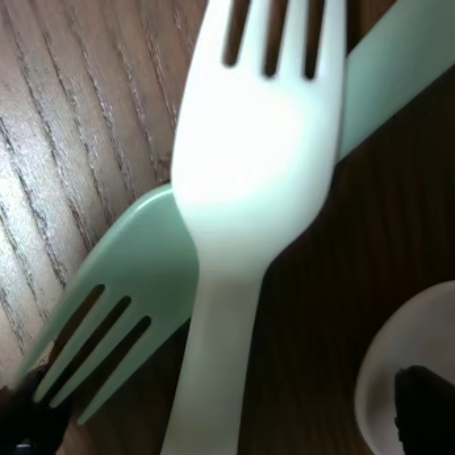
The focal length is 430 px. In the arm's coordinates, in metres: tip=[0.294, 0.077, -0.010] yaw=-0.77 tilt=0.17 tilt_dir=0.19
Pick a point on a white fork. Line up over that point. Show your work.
White fork: pixel (258, 120)
Spot straight below the gripper: (223, 388)
Offset right in the picture ≈ 0.006 m
Offset up in the picture ≈ 0.059 m
Picture right, in the arm's axes = (cos(yaw), sin(yaw)) = (cos(-0.77), sin(-0.77)) = (0.718, -0.696)
Picture up, in the arm's axes = (-sin(yaw), cos(yaw)) = (0.696, 0.718)
Move = offset right × picture right + offset up × picture up = 0.006 × (0.718, -0.696) + 0.059 × (0.696, 0.718) = (0.045, 0.038) m
New position = tip + move = (0.294, 0.077) + (0.045, 0.038) = (0.339, 0.115) m
Distance to move = √(0.045² + 0.038²) = 0.059 m
Lined up to begin with (within 0.02 m)? 0.059 ≥ 0.02, so no
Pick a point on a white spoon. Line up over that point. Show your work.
White spoon: pixel (442, 334)
Spot straight below the gripper: (223, 388)
Offset right in the picture ≈ 0.050 m
Offset up in the picture ≈ 0.012 m
Picture right, in the arm's axes = (cos(yaw), sin(yaw)) = (cos(-0.77), sin(-0.77)) = (0.718, -0.696)
Picture up, in the arm's axes = (-sin(yaw), cos(yaw)) = (0.696, 0.718)
Move = offset right × picture right + offset up × picture up = 0.050 × (0.718, -0.696) + 0.012 × (0.696, 0.718) = (0.044, -0.026) m
New position = tip + move = (0.294, 0.077) + (0.044, -0.026) = (0.338, 0.051) m
Distance to move = √(0.044² + (-0.026)²) = 0.051 m
Lined up to begin with (within 0.02 m)? 0.051 ≥ 0.02, so no
